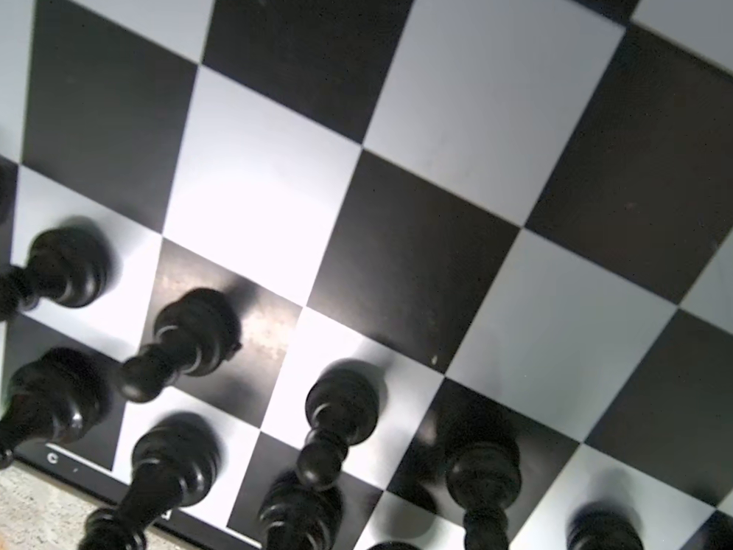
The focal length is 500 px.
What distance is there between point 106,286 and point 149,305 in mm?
10

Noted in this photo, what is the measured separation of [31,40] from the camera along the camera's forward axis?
99 millimetres

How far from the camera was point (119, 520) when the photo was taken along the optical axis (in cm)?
9.4

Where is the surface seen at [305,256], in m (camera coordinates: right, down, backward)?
(-0.012, -0.003, -0.099)

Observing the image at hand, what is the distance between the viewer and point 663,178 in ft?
0.274

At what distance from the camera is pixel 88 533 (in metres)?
0.092

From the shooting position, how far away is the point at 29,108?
103 mm

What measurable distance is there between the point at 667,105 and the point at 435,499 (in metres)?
0.085

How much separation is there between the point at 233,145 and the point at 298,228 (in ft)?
0.060

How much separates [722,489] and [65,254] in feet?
0.462

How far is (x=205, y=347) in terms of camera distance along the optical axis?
10.2 cm

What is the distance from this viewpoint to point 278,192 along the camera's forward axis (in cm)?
9.7

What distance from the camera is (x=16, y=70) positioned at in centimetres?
10.1

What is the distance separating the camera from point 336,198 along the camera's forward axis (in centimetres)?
9.5

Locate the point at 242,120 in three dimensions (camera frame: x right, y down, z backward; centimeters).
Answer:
(-2.2, -2.6, -9.5)

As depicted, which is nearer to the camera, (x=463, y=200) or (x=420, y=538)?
(x=463, y=200)

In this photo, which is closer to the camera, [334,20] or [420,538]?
[334,20]

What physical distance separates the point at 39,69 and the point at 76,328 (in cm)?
5.0

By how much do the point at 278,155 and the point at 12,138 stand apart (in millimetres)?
55

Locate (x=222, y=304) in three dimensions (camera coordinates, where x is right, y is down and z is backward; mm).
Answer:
(-30, 6, -105)
